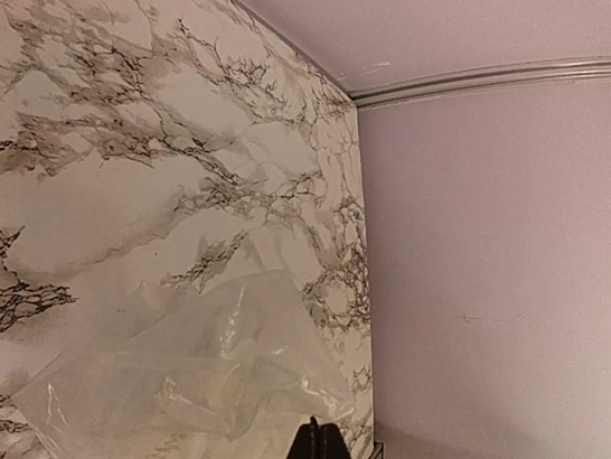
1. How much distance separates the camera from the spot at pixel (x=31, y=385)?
17.4 centimeters
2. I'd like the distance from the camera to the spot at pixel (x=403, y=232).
70.8 centimeters
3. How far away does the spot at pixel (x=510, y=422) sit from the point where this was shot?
57.7 centimeters
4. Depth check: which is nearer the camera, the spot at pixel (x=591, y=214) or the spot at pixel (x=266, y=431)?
the spot at pixel (x=266, y=431)
